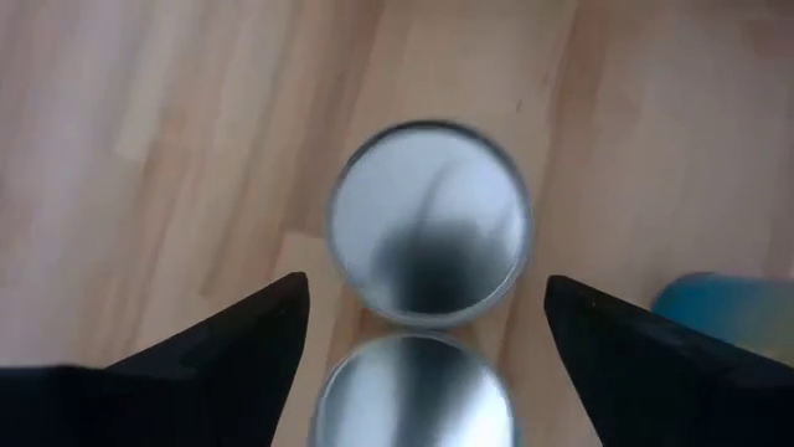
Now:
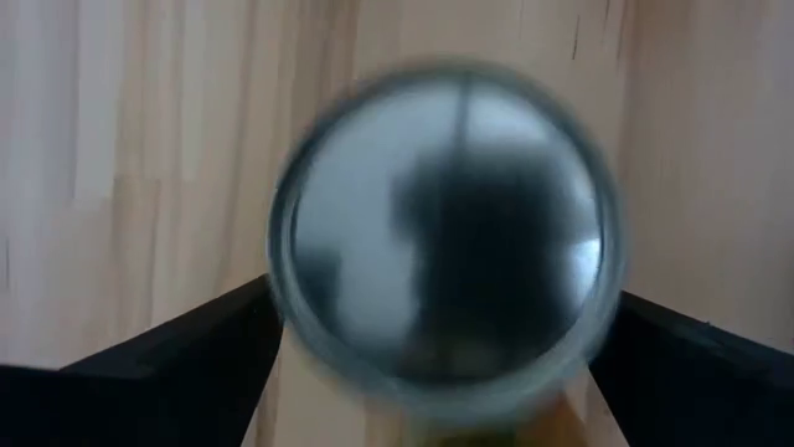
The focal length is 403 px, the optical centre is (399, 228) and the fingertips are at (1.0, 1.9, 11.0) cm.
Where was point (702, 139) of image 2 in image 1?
[599, 188]
